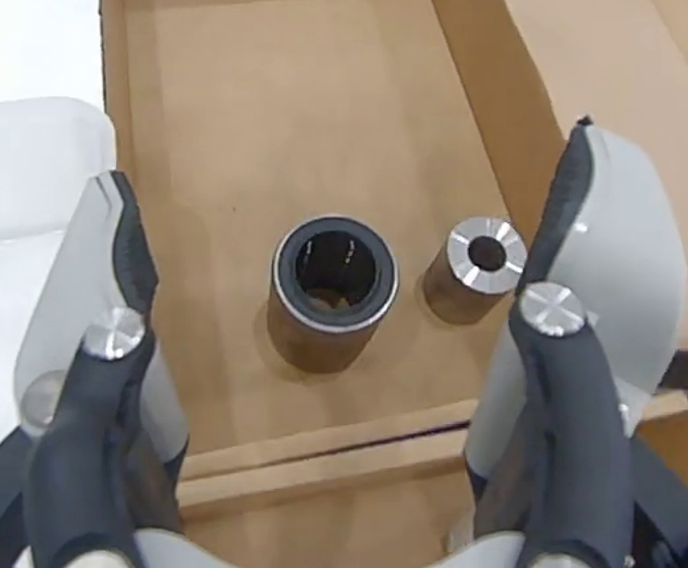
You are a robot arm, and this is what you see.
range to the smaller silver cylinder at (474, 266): 29.0cm.
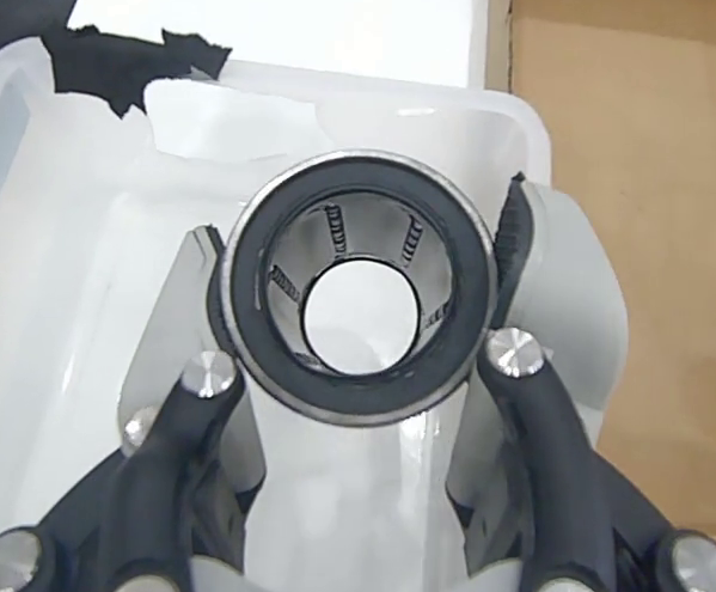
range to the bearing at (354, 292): 27.6cm.
